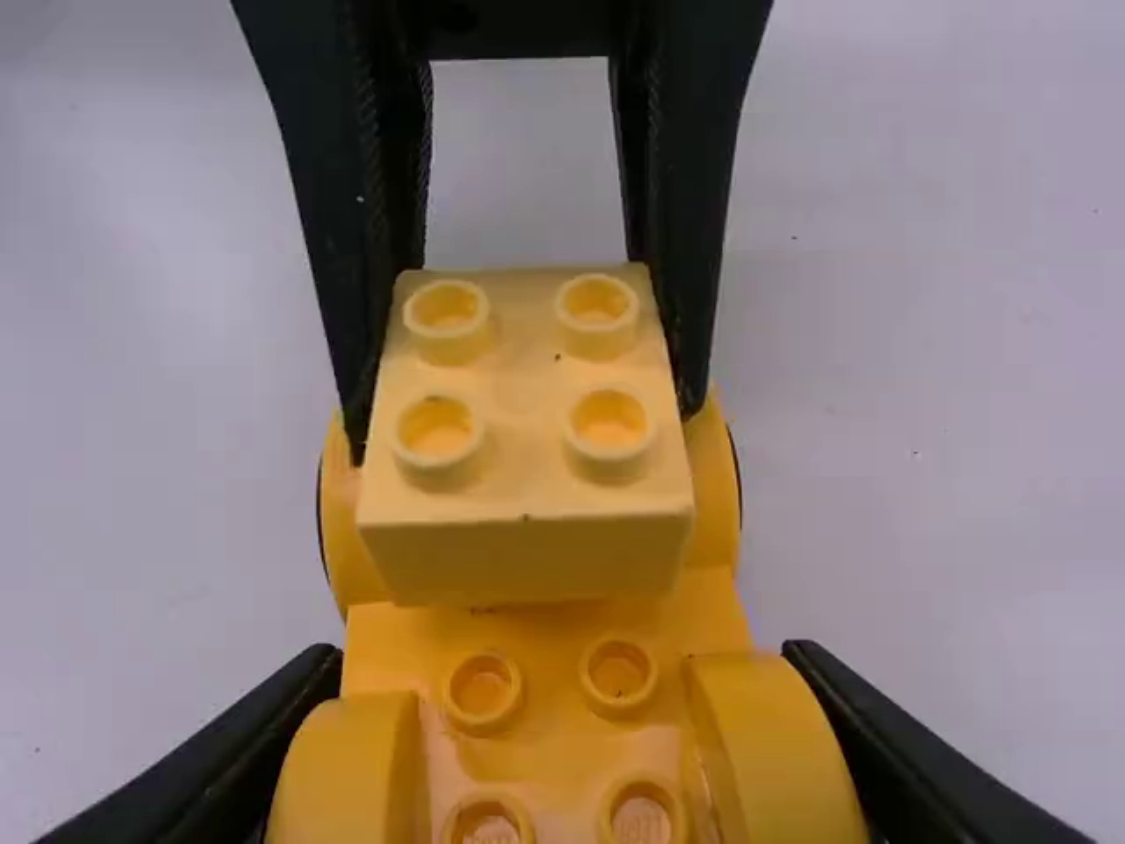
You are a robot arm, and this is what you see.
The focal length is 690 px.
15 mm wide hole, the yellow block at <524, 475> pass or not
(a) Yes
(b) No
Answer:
(b) No
